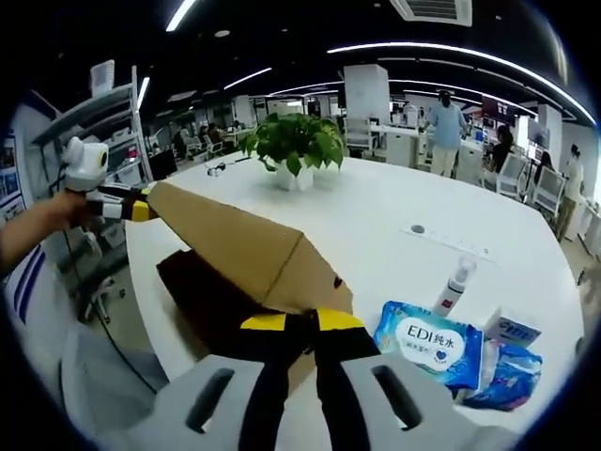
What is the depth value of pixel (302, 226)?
It's 0.516 metres away.
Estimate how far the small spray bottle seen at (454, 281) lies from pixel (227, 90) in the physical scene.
It comes to 7.302 metres.
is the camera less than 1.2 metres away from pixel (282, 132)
Yes
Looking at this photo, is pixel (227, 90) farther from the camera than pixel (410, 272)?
Yes
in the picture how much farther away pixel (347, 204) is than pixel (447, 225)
The gap is 0.153 metres.
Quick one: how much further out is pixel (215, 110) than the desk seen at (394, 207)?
Pixel (215, 110) sits 4.800 metres further back.
